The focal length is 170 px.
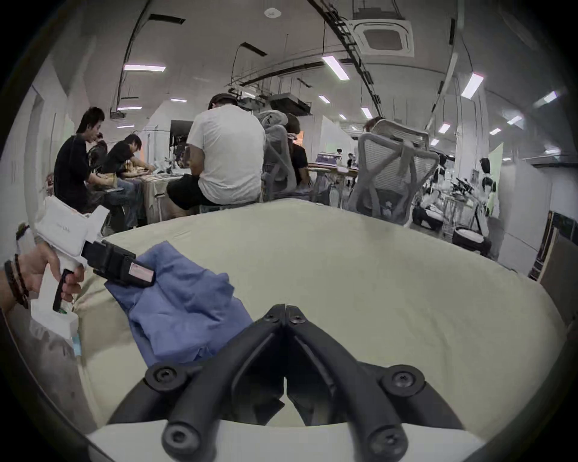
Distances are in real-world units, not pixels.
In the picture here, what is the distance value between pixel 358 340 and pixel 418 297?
203 mm

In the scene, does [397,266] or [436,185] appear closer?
[397,266]

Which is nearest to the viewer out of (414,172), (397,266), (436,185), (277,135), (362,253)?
(397,266)

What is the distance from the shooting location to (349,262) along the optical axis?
42.2 cm

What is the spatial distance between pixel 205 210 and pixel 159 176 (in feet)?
2.818

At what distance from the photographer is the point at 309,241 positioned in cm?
52.3

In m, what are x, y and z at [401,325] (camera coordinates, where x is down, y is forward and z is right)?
(0.162, 0.223, 0.193)

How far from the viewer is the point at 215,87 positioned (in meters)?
4.832

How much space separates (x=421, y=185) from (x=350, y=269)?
0.871m

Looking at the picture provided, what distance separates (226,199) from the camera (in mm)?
938

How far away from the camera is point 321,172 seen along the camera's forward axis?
1.373 m

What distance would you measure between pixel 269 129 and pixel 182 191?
0.756 m

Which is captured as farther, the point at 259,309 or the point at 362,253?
the point at 362,253

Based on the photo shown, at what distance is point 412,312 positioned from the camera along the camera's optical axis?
0.248 m

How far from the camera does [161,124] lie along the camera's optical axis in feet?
12.786

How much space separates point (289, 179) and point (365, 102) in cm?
658.6

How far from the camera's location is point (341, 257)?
17.51 inches

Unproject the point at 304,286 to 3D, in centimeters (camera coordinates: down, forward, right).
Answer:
(10.6, 32.0, 3.0)

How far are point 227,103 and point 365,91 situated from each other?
6.610 metres

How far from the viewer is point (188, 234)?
1.568 ft

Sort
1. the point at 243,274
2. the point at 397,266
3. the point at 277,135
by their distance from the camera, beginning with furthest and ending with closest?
the point at 277,135 → the point at 397,266 → the point at 243,274

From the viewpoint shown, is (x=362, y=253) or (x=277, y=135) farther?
(x=277, y=135)

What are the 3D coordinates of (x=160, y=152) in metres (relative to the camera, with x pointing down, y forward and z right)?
(-2.603, 4.207, -4.245)
